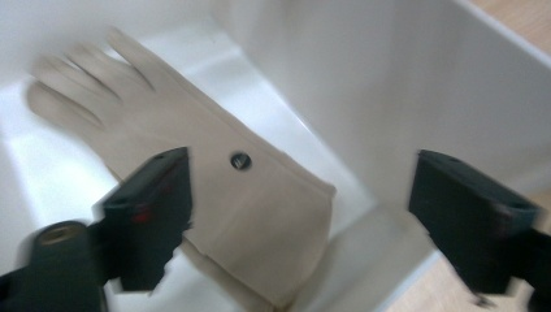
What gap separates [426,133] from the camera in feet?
0.507

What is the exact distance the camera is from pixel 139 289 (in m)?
0.069

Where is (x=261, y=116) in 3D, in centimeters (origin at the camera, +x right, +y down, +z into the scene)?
(-1.2, -3.4, 24.2)

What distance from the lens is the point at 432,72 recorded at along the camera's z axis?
0.137m

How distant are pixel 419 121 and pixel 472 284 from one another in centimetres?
10.5

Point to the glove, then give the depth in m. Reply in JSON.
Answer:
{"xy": [215, 195], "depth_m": 0.186}

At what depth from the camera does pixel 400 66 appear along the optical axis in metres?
0.149

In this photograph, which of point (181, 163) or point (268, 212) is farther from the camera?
point (268, 212)

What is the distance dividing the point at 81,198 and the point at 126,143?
0.052 meters

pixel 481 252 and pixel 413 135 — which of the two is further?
pixel 413 135

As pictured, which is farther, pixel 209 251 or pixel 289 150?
pixel 289 150

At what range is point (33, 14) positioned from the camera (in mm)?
203

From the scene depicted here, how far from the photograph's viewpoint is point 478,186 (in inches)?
2.74

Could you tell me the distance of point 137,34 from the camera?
10.17 inches

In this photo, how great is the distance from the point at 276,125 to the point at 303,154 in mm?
34

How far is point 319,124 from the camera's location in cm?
22.9

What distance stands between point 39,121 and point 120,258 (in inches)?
8.64

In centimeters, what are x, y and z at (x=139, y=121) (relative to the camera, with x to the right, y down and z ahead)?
(-9.4, -2.4, 19.3)
